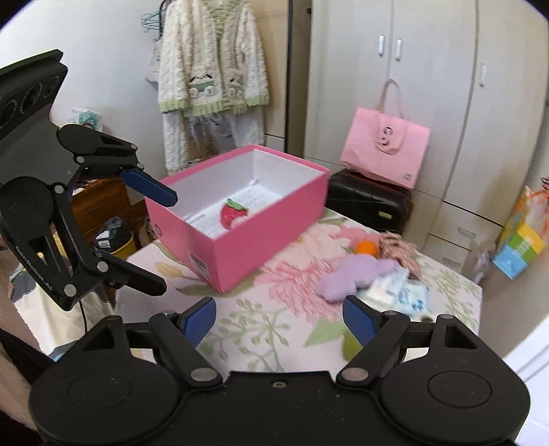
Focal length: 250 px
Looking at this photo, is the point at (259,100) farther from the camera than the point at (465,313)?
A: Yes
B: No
A: Yes

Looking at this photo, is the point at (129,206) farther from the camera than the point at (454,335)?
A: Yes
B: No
A: Yes

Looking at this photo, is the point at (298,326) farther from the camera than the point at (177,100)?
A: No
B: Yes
A: No

